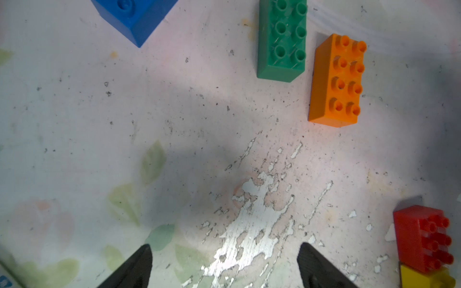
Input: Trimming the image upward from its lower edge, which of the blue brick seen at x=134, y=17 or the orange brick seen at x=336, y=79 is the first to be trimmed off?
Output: The orange brick
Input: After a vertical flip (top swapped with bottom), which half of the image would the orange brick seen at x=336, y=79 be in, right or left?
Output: Right
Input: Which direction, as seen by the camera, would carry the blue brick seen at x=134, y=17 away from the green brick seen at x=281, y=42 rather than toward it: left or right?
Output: Left
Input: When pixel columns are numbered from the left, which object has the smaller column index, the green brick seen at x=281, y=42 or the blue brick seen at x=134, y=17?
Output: The blue brick
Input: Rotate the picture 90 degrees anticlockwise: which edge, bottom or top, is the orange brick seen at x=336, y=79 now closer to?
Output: Top
